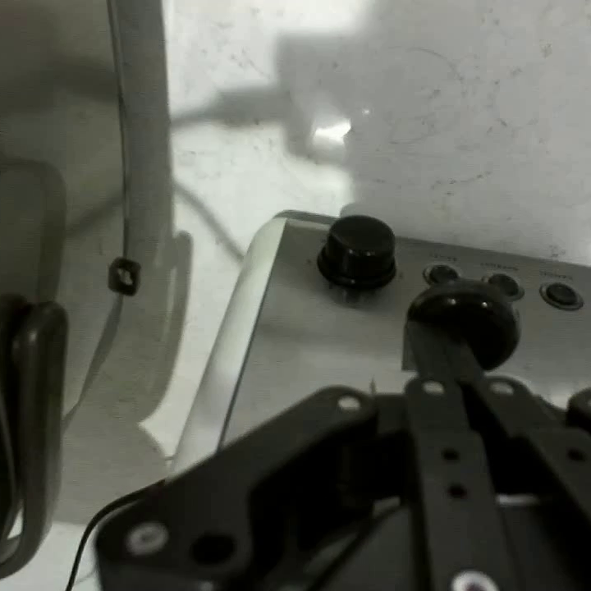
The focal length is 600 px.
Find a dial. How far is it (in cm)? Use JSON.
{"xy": [359, 249], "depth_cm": 21.3}
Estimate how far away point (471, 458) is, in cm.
9.6
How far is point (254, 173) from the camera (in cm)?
26.7
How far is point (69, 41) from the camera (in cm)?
16.1
